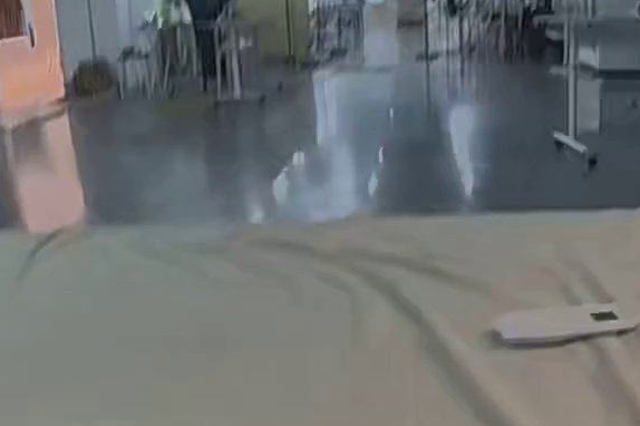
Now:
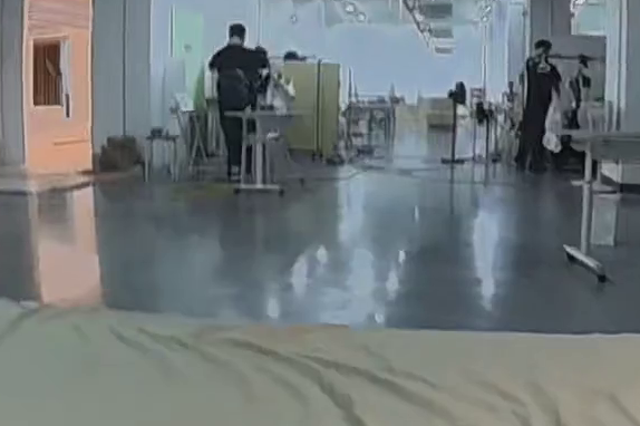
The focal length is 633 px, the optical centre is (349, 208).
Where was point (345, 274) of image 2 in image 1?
[326, 176]
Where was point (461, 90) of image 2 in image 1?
out of view
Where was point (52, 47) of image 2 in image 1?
out of view
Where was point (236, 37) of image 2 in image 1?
out of view
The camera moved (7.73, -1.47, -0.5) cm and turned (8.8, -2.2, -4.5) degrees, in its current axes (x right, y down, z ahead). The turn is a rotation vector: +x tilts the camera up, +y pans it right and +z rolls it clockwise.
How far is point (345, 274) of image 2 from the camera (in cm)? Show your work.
Match in image 1: (326, 176)
Lens distortion: small
Without the rotation = (326, 176) rotated by (-8.8, 2.2, 4.5) degrees = (349, 273)
Parallax in x = 349 - 345 = 4 px, too small to triangulate
Estimated depth ≈ 329.0 cm
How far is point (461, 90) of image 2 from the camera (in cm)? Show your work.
Match in image 1: out of view, so can't triangulate
Estimated depth ≈ 666.5 cm
